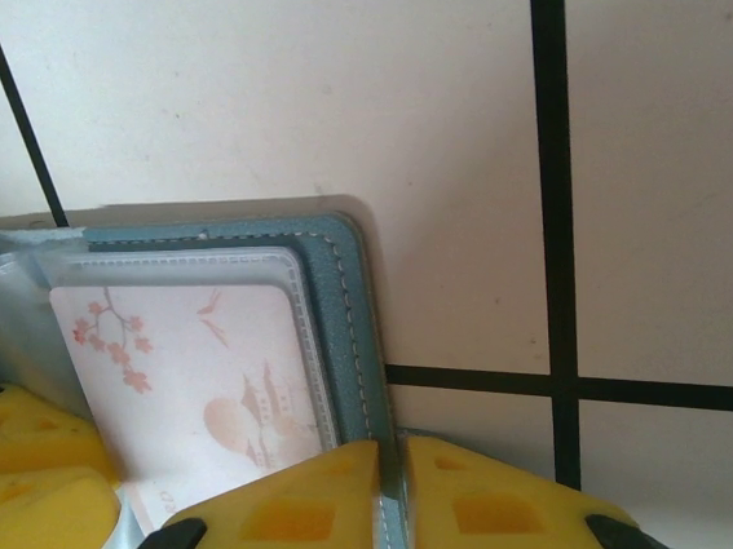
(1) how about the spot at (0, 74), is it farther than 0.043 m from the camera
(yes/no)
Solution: Yes
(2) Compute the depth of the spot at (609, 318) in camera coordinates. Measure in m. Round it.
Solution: 0.07 m
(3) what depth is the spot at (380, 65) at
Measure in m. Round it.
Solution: 0.07 m
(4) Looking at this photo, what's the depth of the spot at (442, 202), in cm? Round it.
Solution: 7 cm
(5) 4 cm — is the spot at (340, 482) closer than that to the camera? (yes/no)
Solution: No
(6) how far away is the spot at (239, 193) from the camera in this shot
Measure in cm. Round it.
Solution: 9 cm
